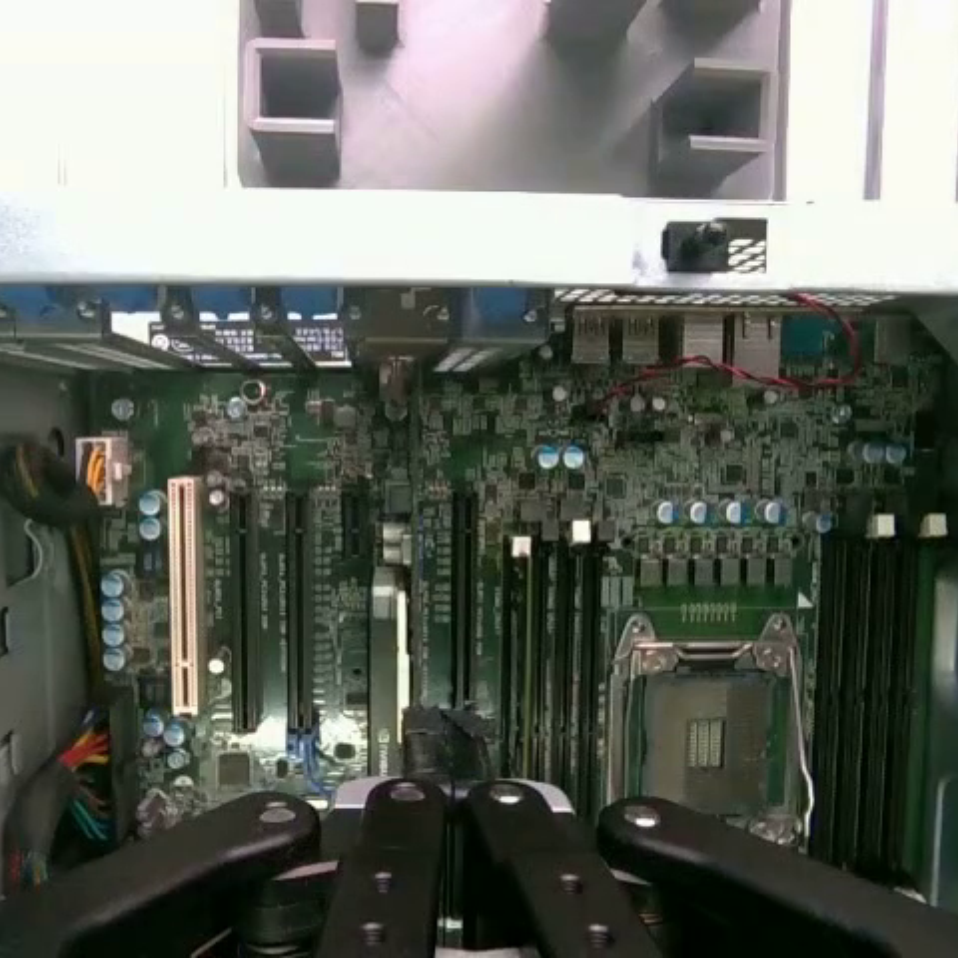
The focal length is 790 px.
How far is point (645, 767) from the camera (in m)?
0.304
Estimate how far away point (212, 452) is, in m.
0.290
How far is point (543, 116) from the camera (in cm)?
30.2
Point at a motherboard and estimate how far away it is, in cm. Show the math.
Position in the image: (559, 547)
Opposite edges: (103, 572), (822, 579)
Size in the image = √((822 − 103)² + (579 − 572)²) = 719 px
True size ≈ 27.4 cm
Depth = focal length × true size / size in the image = 790 × 27.4 / 719 = 30.1 cm
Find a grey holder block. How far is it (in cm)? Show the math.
Position in the image: (294, 78)
Opposite edges: (242, 112), (340, 112)
Size in the image = 340 − 242 = 98 px
True size ≈ 3.6 cm
Depth = focal length × true size / size in the image = 790 × 3.6 / 98 = 29.0 cm
